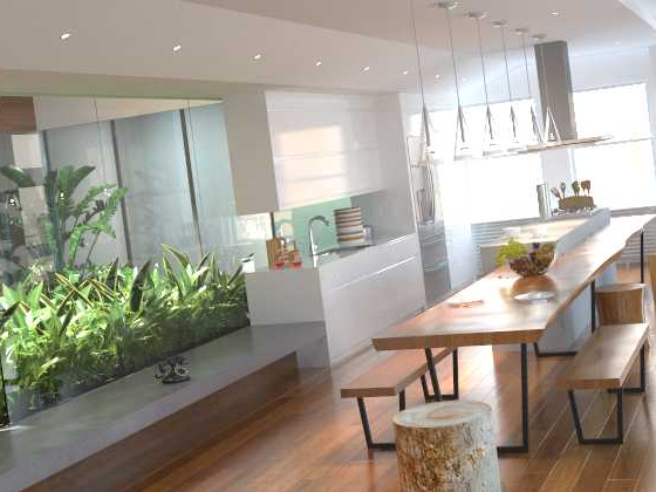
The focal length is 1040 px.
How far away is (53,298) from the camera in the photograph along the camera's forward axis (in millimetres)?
6436

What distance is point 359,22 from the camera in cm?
685

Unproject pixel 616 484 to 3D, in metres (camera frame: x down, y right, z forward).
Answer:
(1.09, 1.32, 4.76)

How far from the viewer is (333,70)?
326 inches

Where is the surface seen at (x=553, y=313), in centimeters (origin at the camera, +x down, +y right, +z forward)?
(35, 117, 536)

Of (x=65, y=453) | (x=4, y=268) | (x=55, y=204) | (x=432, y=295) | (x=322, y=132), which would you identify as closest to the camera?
(x=65, y=453)

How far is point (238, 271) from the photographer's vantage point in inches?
338

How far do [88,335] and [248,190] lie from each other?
7.40 ft

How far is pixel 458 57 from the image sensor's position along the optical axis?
10.1 metres

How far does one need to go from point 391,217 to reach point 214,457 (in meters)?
4.99

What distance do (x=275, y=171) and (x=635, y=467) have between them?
431 centimetres

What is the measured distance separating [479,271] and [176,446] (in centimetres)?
715

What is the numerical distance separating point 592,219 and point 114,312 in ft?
15.1

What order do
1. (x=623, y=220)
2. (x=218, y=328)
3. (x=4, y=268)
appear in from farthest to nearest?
(x=623, y=220), (x=218, y=328), (x=4, y=268)

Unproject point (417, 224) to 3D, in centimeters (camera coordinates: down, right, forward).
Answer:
(-23, 93, 1071)

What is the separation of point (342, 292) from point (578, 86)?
515 centimetres

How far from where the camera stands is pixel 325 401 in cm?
723

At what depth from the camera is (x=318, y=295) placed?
27.6 ft

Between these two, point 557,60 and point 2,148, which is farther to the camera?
point 557,60

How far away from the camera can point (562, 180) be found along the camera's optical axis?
12565mm

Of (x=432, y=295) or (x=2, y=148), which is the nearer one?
(x=2, y=148)

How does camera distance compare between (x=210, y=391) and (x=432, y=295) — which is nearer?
(x=210, y=391)

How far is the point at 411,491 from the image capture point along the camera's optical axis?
475 centimetres
